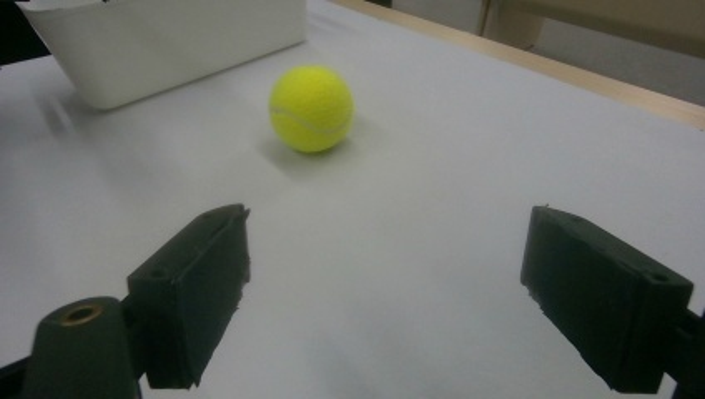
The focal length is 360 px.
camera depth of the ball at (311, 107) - 26.2 centimetres
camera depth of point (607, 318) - 7.1 centimetres
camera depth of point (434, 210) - 25.9 centimetres
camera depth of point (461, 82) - 39.3 centimetres
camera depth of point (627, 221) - 24.8 centimetres
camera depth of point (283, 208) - 26.1 centimetres
